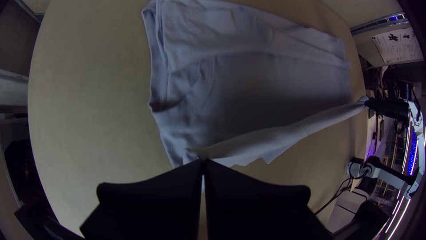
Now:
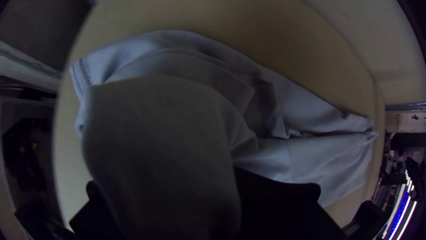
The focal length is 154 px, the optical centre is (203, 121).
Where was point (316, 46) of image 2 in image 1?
out of view
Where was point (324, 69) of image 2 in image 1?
out of view
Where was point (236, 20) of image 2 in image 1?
out of view
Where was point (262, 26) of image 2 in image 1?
out of view
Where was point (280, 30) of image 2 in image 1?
out of view
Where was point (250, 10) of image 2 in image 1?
out of view
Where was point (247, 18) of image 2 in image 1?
out of view
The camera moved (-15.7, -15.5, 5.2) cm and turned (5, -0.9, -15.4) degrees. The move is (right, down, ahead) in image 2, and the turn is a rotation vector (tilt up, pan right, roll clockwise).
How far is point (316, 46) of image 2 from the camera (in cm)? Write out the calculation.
In image 1: out of view, so can't triangulate
Depth by eye ~ 18.5 cm
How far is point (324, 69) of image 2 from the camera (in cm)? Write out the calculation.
In image 1: out of view, so can't triangulate
Depth by eye ~ 18.8 cm
